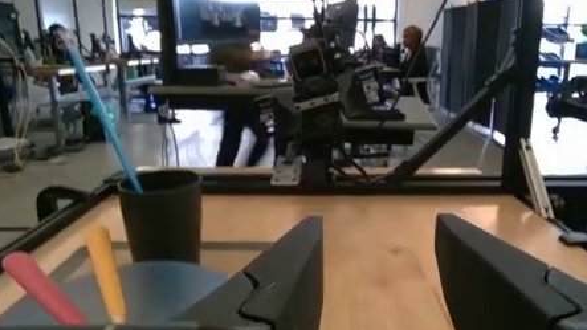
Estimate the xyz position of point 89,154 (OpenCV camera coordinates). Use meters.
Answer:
(-2.083, -0.113, 4.633)

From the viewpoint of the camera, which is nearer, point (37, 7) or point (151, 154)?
point (151, 154)

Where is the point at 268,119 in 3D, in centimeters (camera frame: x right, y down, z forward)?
(-3.4, -6.4, 61.5)

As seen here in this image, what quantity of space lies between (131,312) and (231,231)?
0.258m

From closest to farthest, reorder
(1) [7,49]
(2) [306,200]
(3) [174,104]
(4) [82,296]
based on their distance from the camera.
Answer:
1. (4) [82,296]
2. (2) [306,200]
3. (3) [174,104]
4. (1) [7,49]

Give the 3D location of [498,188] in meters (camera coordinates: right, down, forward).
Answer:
(0.378, 0.044, 0.757)

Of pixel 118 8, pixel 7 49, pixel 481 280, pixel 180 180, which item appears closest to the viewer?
pixel 481 280

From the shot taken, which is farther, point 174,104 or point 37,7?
point 37,7

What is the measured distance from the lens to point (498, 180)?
77.7 cm

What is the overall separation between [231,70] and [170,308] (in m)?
1.226

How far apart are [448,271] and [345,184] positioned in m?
0.679

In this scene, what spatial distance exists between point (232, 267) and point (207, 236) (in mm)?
100

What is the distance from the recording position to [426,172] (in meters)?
0.836

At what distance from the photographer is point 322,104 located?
596 millimetres

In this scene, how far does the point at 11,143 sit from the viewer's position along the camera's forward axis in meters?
4.356

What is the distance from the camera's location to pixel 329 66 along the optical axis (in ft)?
1.989

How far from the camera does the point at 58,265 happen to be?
54.2cm

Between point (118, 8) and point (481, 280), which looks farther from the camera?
point (118, 8)

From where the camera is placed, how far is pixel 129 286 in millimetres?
384

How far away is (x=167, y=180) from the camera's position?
0.462m

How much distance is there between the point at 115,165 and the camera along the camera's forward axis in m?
4.223

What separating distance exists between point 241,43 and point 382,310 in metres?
1.294
